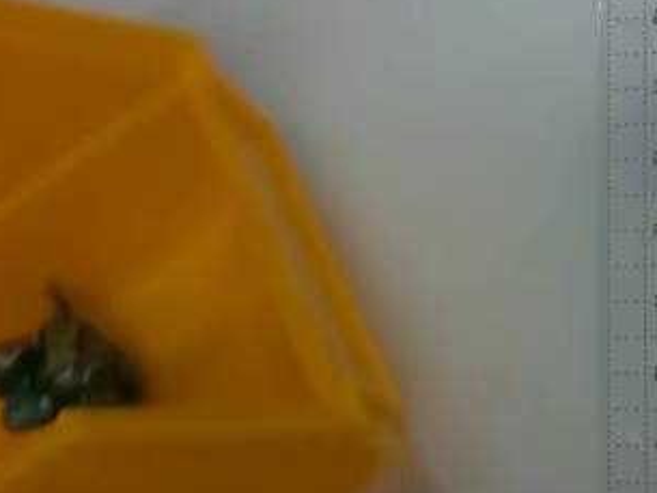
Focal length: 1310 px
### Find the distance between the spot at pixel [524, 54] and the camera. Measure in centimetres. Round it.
39 centimetres, roughly.

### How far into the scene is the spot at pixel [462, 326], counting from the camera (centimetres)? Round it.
Somewhere near 36 centimetres.

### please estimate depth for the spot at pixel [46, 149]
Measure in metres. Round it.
Somewhere near 0.38 metres.

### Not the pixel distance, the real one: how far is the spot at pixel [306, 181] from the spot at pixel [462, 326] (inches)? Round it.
3 inches or so.

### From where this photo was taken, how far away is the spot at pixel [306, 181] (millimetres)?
I'd say 414 millimetres.

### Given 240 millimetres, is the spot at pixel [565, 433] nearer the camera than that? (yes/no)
no

